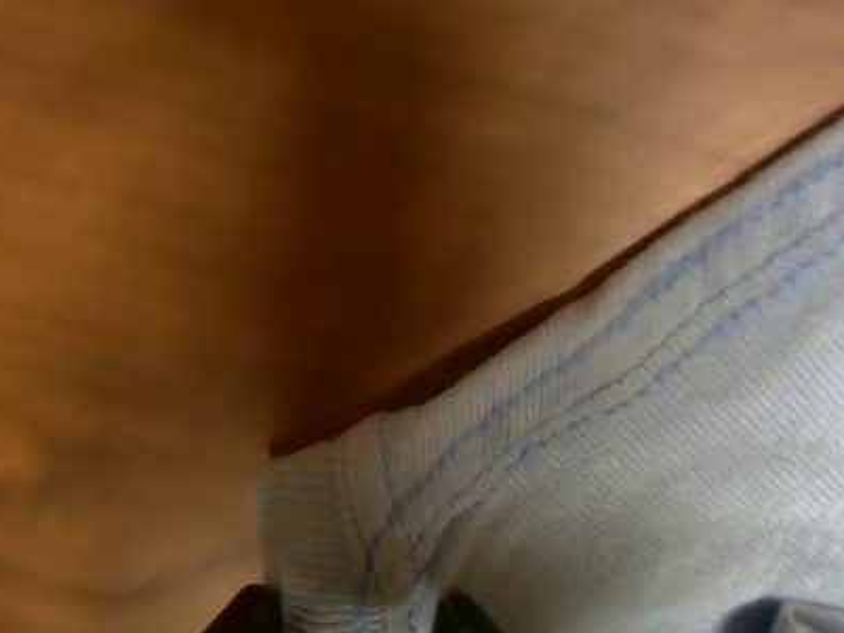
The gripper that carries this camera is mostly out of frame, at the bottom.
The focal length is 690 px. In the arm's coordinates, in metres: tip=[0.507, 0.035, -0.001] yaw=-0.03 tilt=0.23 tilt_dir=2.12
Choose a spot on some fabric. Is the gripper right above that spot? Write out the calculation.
Fabric: pixel (733, 448)
Going straight down, the gripper lands at: (353, 621)
Offset right in the image: about 0.046 m
Offset up in the image: about 0.028 m
Image right, in the arm's axes = (cos(yaw), sin(yaw)) = (cos(-0.03), sin(-0.03)) = (1.000, -0.030)
Image up, in the arm's axes = (-sin(yaw), cos(yaw)) = (0.030, 1.000)
Move = offset right * image right + offset up * image up = 0.046 * (1.000, -0.030) + 0.028 * (0.030, 1.000) = (0.047, 0.027) m
Target = tip + move = (0.507, 0.035) + (0.047, 0.027) = (0.554, 0.062) m
Length of the move = sqrt(0.047^2 + 0.027^2) = 0.054 m
Lined up (within 0.02 m)? 0.054 >= 0.02, so no
